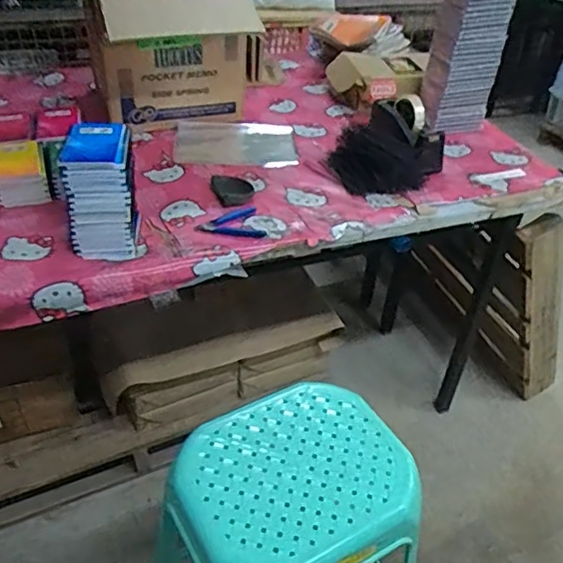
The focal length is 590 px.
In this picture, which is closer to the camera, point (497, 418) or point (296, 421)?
point (296, 421)

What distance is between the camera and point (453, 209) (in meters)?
1.25

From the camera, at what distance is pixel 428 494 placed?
1703mm

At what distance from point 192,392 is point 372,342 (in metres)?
0.77

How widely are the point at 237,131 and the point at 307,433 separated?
0.85 metres

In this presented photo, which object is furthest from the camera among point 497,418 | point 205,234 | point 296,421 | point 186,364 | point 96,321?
point 497,418

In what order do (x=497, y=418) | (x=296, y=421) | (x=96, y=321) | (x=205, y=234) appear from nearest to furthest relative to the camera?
(x=296, y=421) < (x=205, y=234) < (x=96, y=321) < (x=497, y=418)

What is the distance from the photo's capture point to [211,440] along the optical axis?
3.025 ft

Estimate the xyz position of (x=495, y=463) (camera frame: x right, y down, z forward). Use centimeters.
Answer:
(61.8, 52.6, 170.8)

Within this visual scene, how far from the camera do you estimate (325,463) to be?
0.90 metres

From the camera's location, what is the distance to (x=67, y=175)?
0.92 metres

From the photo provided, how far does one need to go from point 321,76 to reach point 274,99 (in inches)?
12.34

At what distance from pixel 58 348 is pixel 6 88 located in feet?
2.42

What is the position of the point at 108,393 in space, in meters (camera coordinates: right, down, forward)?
(-0.428, 0.277, 1.450)

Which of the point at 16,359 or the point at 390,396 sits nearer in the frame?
the point at 16,359

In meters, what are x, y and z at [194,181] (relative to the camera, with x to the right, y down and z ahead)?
(-0.189, -0.217, 1.266)

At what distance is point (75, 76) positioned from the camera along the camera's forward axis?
5.480 feet

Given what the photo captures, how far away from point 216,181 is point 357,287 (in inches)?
49.60

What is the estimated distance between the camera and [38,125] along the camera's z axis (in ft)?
4.27

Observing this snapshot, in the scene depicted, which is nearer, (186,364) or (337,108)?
(186,364)

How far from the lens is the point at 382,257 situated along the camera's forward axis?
2.29 m

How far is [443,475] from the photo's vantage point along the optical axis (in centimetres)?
173.1

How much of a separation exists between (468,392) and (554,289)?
45.6cm
